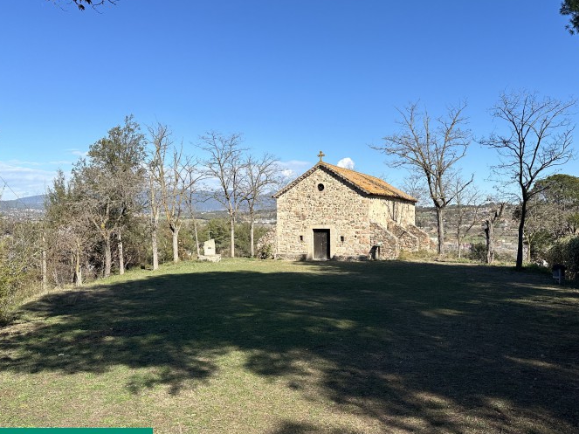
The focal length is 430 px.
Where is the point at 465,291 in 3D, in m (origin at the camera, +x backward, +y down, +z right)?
(-12.84, 2.25, 5.32)

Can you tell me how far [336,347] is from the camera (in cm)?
695

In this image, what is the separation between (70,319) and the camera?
9637 millimetres

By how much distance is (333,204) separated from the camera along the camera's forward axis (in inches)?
1049

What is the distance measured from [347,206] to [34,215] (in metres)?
17.2

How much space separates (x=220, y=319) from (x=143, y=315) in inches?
77.0

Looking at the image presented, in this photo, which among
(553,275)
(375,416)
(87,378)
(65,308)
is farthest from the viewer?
(553,275)

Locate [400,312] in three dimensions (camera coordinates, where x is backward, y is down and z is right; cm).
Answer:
(-982, 220, 256)

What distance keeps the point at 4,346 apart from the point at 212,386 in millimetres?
4440

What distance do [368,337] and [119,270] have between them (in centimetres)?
2119

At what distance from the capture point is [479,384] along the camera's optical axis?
5264 millimetres

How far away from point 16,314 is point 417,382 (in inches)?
373

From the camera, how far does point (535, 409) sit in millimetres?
4491

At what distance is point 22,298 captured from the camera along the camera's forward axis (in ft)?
42.3

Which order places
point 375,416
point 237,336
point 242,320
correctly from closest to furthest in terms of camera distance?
point 375,416 → point 237,336 → point 242,320

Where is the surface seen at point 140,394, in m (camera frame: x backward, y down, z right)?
(-5.06, 2.09, -1.76)

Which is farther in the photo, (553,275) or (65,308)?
(553,275)

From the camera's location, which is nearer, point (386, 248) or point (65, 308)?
point (65, 308)

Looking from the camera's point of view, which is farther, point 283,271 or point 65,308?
point 283,271

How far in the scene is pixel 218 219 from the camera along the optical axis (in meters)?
48.3

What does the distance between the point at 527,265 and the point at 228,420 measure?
64.6 feet

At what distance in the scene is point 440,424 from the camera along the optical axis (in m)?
4.23

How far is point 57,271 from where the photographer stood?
76.8ft
